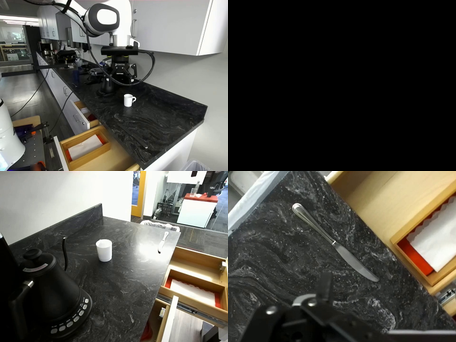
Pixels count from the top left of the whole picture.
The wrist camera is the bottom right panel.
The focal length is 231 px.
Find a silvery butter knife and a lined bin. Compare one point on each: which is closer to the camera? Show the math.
Silvery butter knife: pixel (350, 257), depth ~ 48.0 cm
Lined bin: pixel (257, 195), depth ~ 62.7 cm
Compare the depths: 48.0 < 62.7
Closer to the camera: silvery butter knife
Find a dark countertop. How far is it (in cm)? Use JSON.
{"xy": [244, 273], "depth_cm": 49.9}
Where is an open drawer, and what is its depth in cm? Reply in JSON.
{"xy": [402, 188], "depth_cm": 59.0}
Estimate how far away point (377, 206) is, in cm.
60.5
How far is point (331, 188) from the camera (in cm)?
44.7
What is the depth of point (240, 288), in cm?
50.9
